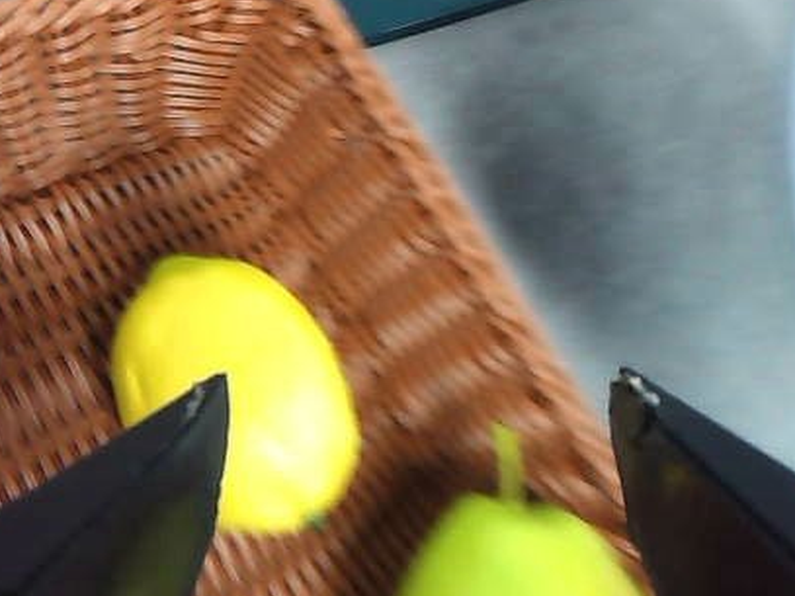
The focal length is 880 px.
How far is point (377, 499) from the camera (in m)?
0.286
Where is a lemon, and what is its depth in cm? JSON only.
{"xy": [206, 317], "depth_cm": 23.2}
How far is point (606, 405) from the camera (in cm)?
35.1
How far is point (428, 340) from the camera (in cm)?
28.6
